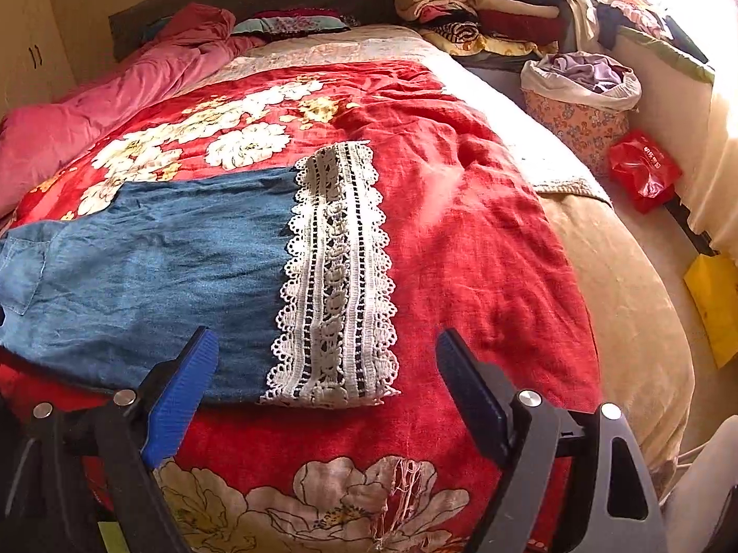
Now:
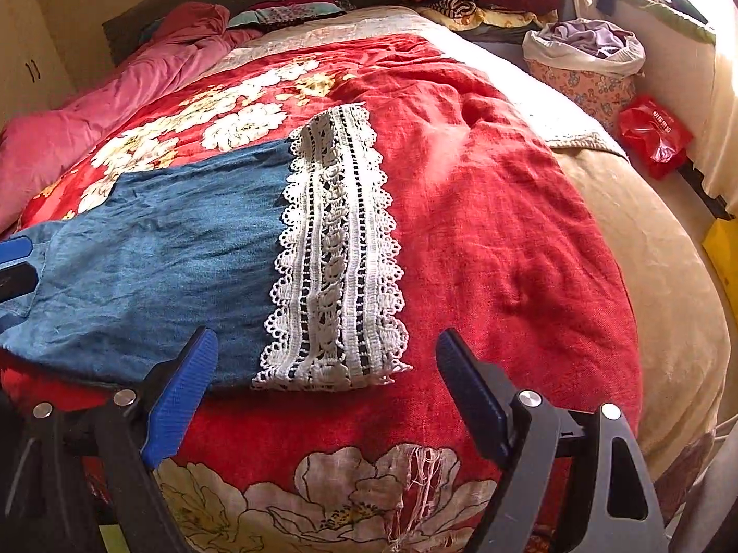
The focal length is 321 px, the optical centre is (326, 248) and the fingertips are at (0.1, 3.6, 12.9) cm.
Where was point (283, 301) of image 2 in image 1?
[287, 327]
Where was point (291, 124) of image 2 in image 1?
[294, 149]
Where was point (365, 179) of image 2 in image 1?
[365, 218]
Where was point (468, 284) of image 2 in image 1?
[452, 321]
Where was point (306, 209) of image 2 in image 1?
[310, 241]
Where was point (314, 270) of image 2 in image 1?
[317, 301]
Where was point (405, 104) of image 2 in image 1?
[405, 142]
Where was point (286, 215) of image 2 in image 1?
[291, 245]
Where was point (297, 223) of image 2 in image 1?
[301, 254]
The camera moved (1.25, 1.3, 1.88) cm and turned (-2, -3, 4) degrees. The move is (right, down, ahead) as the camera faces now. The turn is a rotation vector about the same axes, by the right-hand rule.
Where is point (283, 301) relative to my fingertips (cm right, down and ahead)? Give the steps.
In image 1: (287, 327)
Lens distortion: small
Without the rotation = (287, 327) rotated by (2, 3, -4) degrees = (309, 317)
Parallax in x = 309 - 283 = 26 px
Pixels from centre = 309 - 326 = -17 px
Depth = (focal length * move right - pixels from centre * move ahead) / parallax = (321 * 1.25 - (-17) * 1.88) / 26 = (401.25 - (-31.96)) / 26 = 433.21 / 26 = 16.7 cm
Right of the camera = (x - centre x) * depth / focal length = (283 - 326) * 16.7 / 321 = -2.2 cm
Down from the camera = (y - centre y) * depth / focal length = (301 - 248) * 16.7 / 321 = 2.8 cm
Offset = (right, down, depth) - fingertips = (-2.2, 2.8, 16.7) - (0.1, 3.6, 12.9) = (-2.3, -0.8, 3.8) cm
Is that point where the fingertips would close? no
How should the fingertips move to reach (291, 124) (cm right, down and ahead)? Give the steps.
In image 1: (294, 149)
Lens distortion: too large to triangulate
Estimated depth ≈ 32.7 cm
Right of the camera ≈ -3.9 cm
Down from the camera ≈ -13.4 cm
Offset = (right, down, depth) - fingertips = (-3.9, -13.4, 32.7) - (0.1, 3.6, 12.9) = (-4.0, -17.0, 19.8) cm
Is that point where the fingertips would close? no
